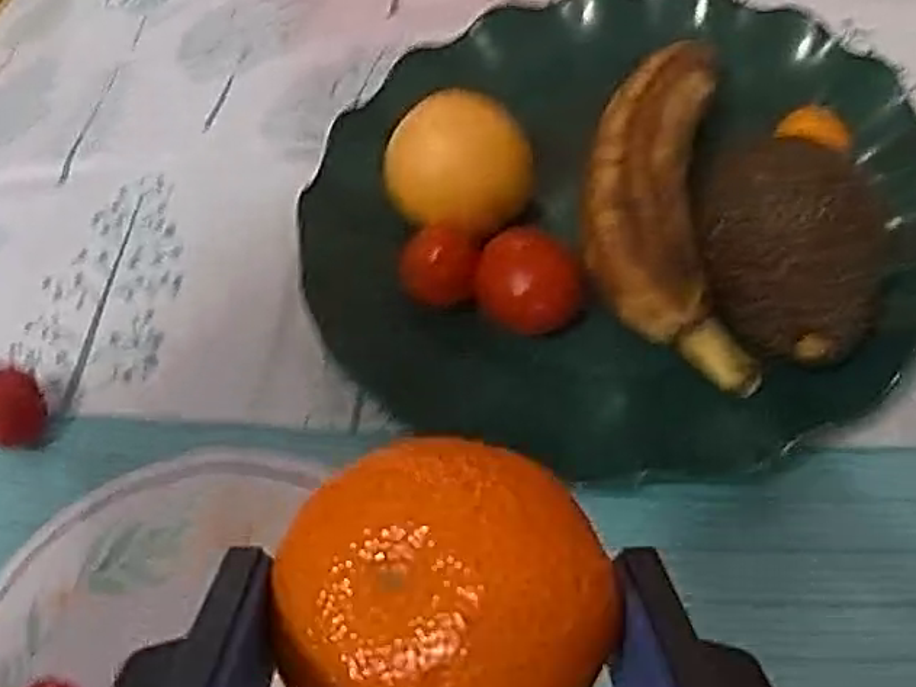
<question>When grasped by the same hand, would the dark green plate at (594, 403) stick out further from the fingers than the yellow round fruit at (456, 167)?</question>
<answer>yes</answer>
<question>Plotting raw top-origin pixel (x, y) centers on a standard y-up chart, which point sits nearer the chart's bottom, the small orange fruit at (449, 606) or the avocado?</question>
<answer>the avocado</answer>
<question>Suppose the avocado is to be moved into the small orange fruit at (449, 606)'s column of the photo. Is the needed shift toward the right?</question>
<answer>no</answer>
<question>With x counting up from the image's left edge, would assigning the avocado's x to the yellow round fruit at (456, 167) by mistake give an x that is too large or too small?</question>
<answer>too large</answer>
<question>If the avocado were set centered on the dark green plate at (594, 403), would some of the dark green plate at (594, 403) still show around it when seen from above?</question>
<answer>yes</answer>
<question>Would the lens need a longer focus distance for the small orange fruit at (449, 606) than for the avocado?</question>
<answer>no</answer>
